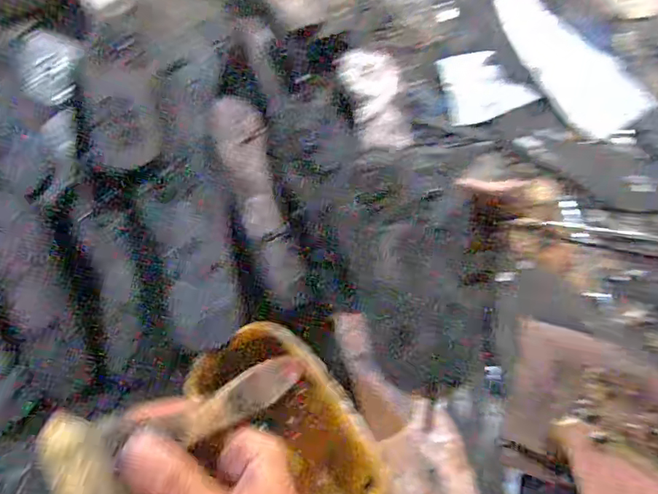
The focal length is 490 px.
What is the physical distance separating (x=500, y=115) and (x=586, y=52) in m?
0.19

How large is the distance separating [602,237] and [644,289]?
3.14 inches

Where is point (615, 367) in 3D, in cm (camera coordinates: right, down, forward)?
(31.3, 13.2, 60.0)

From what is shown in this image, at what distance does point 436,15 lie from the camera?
0.81 meters

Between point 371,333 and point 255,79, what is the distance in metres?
0.36

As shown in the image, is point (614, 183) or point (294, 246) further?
point (614, 183)

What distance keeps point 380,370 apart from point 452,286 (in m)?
0.13

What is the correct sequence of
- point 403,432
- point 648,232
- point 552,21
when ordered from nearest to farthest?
point 403,432, point 648,232, point 552,21

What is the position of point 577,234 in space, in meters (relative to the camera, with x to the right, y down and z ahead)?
(0.325, -0.020, 0.700)

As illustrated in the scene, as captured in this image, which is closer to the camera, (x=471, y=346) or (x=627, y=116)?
(x=471, y=346)

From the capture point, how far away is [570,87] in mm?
788

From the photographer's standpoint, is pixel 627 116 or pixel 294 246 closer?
pixel 294 246

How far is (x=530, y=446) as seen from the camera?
0.55 m

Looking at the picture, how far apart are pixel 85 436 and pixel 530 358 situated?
19.24 inches

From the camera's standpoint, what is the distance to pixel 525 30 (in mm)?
808

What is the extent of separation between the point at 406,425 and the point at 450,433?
1.86 inches

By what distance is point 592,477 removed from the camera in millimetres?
538

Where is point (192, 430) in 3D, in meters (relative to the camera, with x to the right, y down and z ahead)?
(-0.076, 0.100, 0.266)

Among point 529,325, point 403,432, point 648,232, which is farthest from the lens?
point 648,232

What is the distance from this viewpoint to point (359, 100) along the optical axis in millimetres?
668

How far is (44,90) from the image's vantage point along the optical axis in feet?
1.73

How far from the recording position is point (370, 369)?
54.1cm

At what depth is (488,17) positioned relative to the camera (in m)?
0.81
